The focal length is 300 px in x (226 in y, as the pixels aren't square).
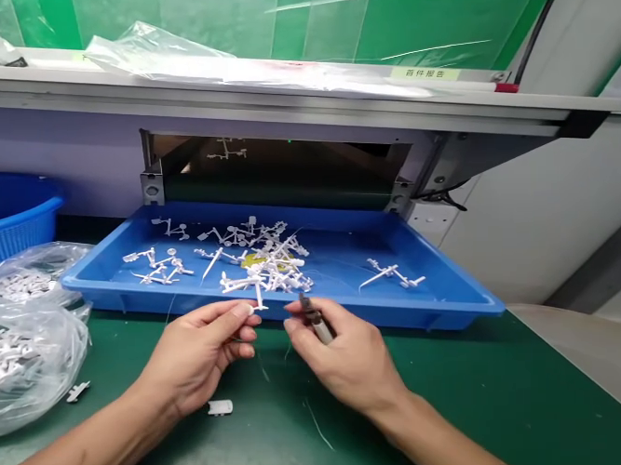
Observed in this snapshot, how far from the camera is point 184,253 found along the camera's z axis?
0.529 m

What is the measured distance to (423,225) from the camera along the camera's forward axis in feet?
2.312

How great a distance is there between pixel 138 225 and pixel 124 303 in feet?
0.787

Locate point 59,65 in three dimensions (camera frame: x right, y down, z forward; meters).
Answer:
(-0.375, -0.337, 0.358)

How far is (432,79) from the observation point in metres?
0.512

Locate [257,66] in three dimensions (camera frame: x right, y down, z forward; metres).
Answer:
(-0.078, -0.335, 0.423)

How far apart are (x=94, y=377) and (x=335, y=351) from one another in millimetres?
266

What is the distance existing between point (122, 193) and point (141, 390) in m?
0.526

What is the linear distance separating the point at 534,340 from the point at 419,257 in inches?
8.20

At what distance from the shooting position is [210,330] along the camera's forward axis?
10.46 inches

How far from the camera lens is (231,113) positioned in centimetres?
40.0

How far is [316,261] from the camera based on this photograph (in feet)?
2.018

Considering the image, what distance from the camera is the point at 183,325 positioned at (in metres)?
0.276

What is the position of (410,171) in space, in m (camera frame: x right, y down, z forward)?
(0.210, -0.177, 0.695)

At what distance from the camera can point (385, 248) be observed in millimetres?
696

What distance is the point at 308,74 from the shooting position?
43.2cm
